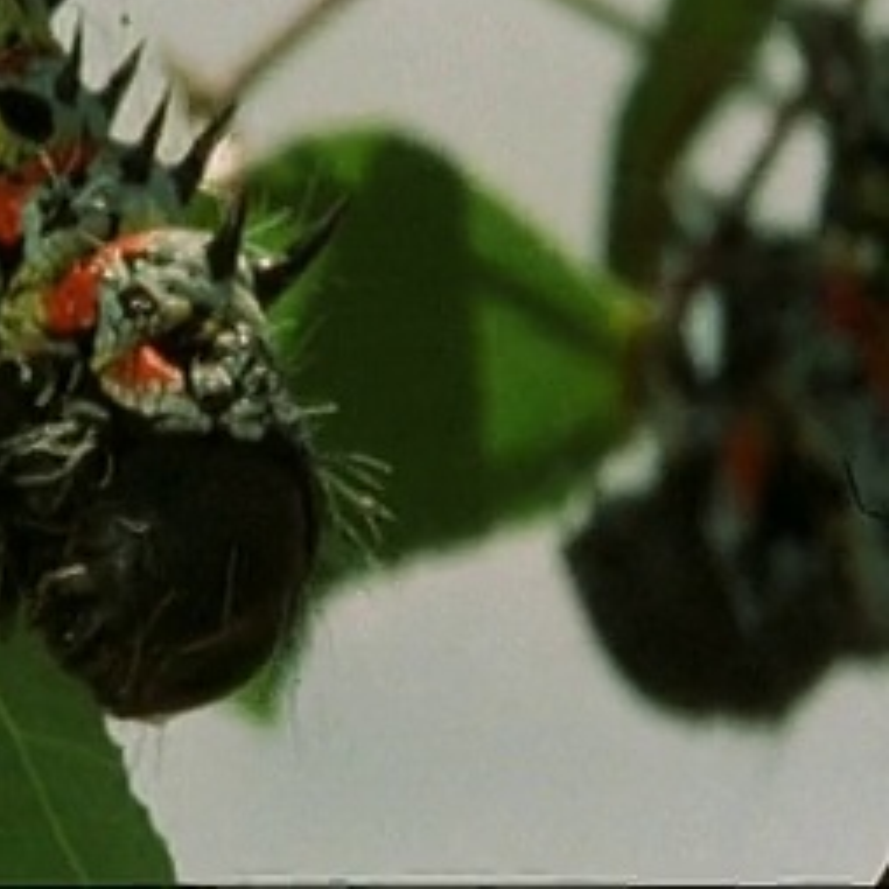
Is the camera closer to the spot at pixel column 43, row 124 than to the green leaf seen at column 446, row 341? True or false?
True.
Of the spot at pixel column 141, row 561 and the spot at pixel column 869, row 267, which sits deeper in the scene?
spot at pixel column 869, row 267
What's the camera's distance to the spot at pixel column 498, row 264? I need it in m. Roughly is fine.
0.19
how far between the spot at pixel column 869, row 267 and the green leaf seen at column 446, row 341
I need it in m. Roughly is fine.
0.03
